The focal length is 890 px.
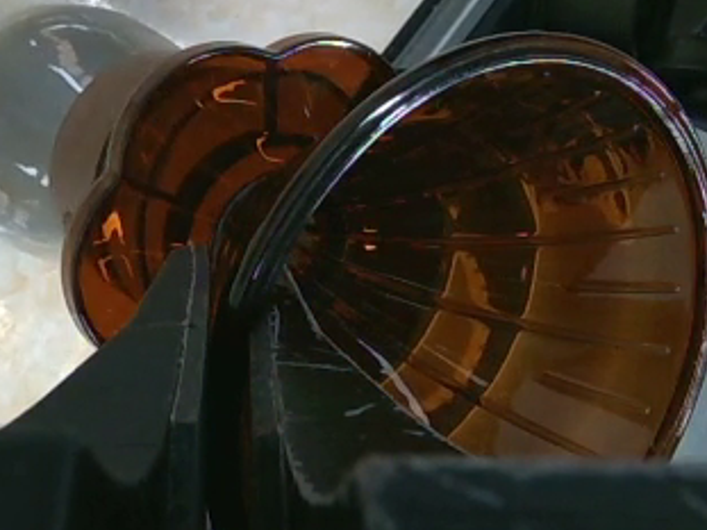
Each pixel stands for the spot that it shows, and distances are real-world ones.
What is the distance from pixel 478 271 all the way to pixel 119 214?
78mm

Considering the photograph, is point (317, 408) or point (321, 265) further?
point (321, 265)

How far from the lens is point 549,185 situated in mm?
182

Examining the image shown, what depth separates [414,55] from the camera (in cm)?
39.5

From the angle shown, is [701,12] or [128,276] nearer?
[128,276]

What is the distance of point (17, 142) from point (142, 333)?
21.4cm

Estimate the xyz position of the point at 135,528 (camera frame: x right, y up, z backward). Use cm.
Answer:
(-1.2, -1.4, -4.8)

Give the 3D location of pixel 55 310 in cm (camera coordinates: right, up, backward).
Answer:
(-11.1, -1.7, -32.4)

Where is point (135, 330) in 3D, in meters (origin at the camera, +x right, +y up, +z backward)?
(-0.026, -0.008, -0.106)

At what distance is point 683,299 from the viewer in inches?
7.01

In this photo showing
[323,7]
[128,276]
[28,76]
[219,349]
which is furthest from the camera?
[323,7]

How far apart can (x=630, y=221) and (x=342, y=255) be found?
0.191ft

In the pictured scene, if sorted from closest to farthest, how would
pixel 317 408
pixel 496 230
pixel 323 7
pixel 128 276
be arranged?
pixel 317 408 → pixel 128 276 → pixel 496 230 → pixel 323 7

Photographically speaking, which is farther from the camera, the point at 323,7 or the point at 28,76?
the point at 323,7

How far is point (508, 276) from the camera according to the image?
19.5 cm

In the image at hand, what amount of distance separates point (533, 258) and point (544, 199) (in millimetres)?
14

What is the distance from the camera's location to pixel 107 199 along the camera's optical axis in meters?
0.163

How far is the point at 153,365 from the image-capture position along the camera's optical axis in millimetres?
95

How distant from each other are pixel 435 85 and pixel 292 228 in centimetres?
2.9

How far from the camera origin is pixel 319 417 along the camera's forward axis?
0.084 m

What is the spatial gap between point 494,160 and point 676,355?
0.050m

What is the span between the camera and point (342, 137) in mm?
119

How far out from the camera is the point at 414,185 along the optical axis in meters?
0.190
